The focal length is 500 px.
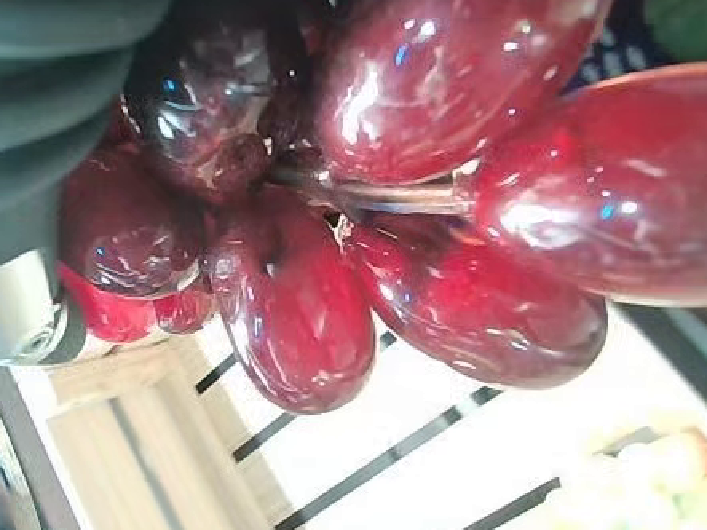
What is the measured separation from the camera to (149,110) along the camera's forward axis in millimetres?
68

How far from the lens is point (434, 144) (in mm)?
68

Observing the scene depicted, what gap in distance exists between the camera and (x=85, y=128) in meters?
0.06

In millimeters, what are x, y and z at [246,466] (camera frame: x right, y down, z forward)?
(-108, 203, 494)

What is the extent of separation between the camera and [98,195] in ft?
0.25

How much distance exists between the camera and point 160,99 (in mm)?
67

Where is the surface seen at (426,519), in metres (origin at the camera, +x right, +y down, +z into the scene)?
(0.059, 0.209, 0.419)

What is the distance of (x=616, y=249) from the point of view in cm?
6.8

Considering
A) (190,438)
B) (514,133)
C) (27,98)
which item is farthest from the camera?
(190,438)

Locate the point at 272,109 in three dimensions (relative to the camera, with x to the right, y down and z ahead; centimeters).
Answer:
(-1.1, -2.2, 6.8)

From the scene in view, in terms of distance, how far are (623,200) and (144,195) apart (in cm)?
6.9

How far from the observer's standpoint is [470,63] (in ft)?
0.21

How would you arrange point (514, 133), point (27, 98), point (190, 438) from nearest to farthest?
point (27, 98), point (514, 133), point (190, 438)

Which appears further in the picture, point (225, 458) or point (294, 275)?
point (225, 458)

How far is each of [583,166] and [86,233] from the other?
74 millimetres

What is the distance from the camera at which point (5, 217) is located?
0.06 m

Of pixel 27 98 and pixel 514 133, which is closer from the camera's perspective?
pixel 27 98

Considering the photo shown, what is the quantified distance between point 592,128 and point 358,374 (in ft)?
0.16

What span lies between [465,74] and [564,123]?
15mm

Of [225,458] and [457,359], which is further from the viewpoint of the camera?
[225,458]

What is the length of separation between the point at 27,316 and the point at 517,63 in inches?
3.25

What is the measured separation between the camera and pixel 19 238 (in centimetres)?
6.4
